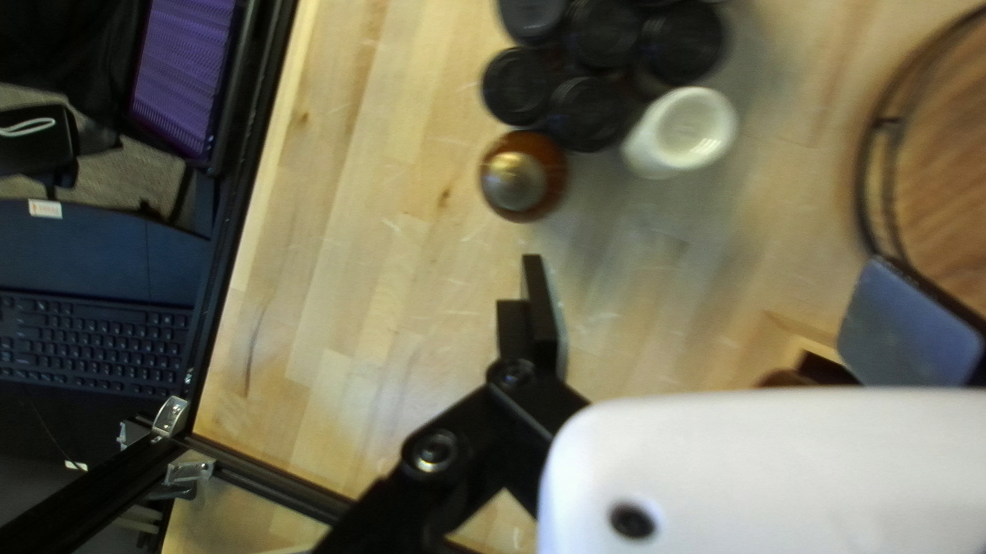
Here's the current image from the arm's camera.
What is the depth of the white-capped bottle at column 680, row 134 relative to the keyboard at column 93, row 343, as seen from the camera: farther or closer?
Answer:
Closer.
Is the amber bottle at column 524, row 177 to the right of the white-capped bottle at column 680, row 134 or to the left of it, in the image?
Answer:
Left.
Consider the white-capped bottle at column 680, row 134. Is the keyboard at column 93, row 343 to its right or its left in the image?
Answer:
Left.
Relative to the keyboard at column 93, row 343, is the amber bottle at column 524, row 177 farther from or closer to the camera?
Answer:
Closer.
Compared with 10 cm, is the white-capped bottle at column 680, row 134 narrower? (yes/no)
Answer:
Yes.
Which way in the image, up or down, should the robot move the keyboard at column 93, row 343 to put it at the white-capped bottle at column 680, row 134?
Answer:
Up.
